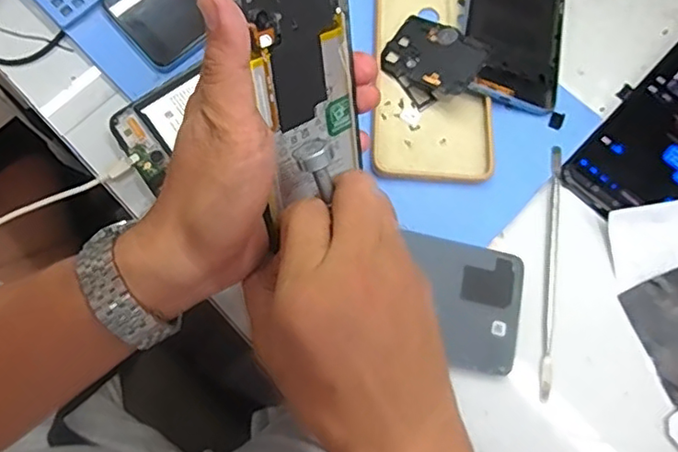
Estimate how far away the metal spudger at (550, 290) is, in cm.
38.3
